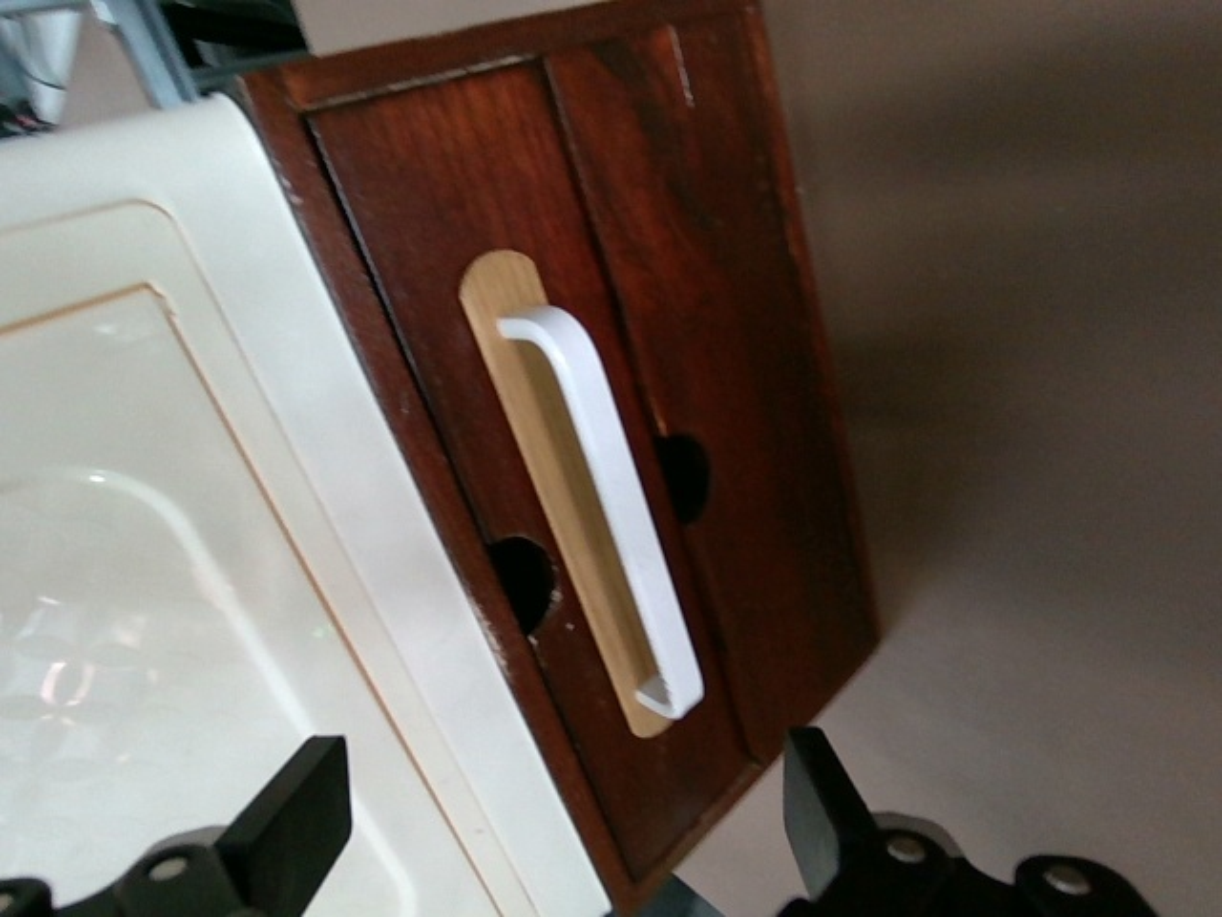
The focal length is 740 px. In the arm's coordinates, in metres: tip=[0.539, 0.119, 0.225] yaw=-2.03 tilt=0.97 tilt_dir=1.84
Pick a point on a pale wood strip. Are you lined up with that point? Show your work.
Pale wood strip: pixel (566, 484)
Where the gripper would land if lowered vertically: (1030, 322)
Error right in the image ~ -0.083 m
Error up in the image ~ -0.035 m
Image right, in the arm's axes = (cos(yaw), sin(yaw)) = (cos(-2.03), sin(-2.03)) = (-0.443, -0.896)
Image up, in the arm's axes = (-sin(yaw), cos(yaw)) = (0.896, -0.443)
Move = error right * image right + error up * image up = -0.083 * (-0.443, -0.896) + (-0.035) * (0.896, -0.443) = (0.005, 0.090) m
New position = tip + move = (0.539, 0.119) + (0.005, 0.090) = (0.544, 0.209) m
Distance to move = sqrt(0.005**2 + 0.090**2) = 0.090 m
Lined up (within 0.02 m)? 0.090 >= 0.02, so no
